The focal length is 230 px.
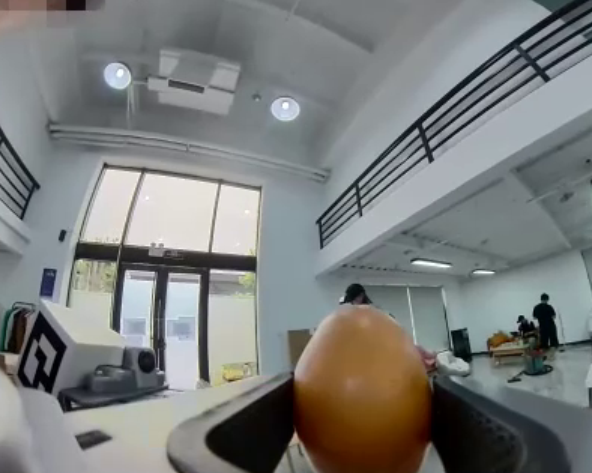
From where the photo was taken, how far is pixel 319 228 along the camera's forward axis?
15.753 ft

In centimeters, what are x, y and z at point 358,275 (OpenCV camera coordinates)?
(133.3, 85.1, 476.2)

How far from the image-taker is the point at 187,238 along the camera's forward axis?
4.237 meters

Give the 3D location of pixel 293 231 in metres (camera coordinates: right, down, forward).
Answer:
(-0.051, -0.091, 4.689)

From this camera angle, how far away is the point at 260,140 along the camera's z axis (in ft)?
16.313

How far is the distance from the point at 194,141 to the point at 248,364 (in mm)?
4116

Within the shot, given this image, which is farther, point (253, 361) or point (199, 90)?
point (253, 361)

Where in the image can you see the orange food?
[361, 383]

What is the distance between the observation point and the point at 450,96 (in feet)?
6.660

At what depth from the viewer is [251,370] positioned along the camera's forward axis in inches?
144.27

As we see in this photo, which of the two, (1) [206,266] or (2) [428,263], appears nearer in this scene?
(2) [428,263]

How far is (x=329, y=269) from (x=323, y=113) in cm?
331.3

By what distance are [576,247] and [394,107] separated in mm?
5388

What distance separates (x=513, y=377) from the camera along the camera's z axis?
235.5cm

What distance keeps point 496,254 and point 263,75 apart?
6.184 m

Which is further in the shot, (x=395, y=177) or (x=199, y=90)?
(x=199, y=90)

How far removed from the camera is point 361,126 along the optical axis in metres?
3.814

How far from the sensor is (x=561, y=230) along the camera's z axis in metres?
2.388
